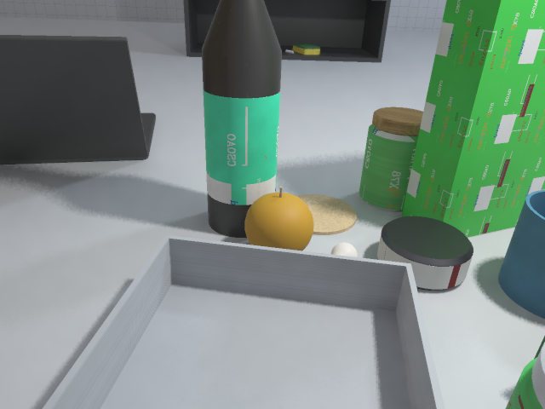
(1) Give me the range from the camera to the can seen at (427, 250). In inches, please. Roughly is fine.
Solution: 15 inches
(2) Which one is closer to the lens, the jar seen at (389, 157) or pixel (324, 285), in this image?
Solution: Pixel (324, 285)
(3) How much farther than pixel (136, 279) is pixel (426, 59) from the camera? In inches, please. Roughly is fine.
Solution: 52 inches
